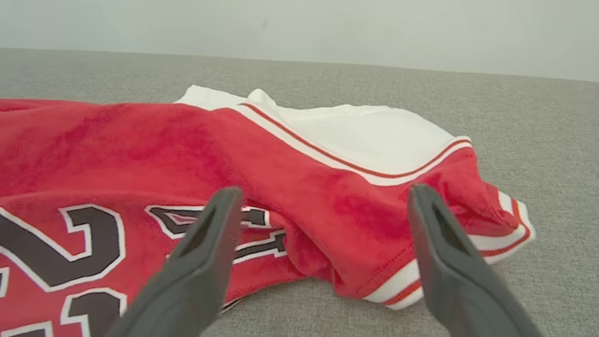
1. Compute the depth of point column 296, row 146 in camera coordinates. In millimeters, please. Number only.
234
2. Compute the depth of point column 11, row 127 in camera coordinates. In millimeters, please. Number only.
258
3. Compute the depth of point column 352, row 234 in camera coordinates. In millimeters, please. Number only.
188
4. Compute the depth of point column 348, row 276 in camera coordinates. In millimeters, please. Number only.
182
5. Compute the depth of point column 16, row 38 in camera coordinates. In millimeters, please. Number only.
700
6. Compute the depth of point column 366, row 87 in camera coordinates. In millimeters, please. Number only.
399
7. What's the distance to point column 183, row 310 from the camera position? In millimeters, please. Number only.
78
8. If you measured straight from point column 16, row 38 to point column 366, row 87 with a ruler, what would you get? In millimeters, please. Number only.
607
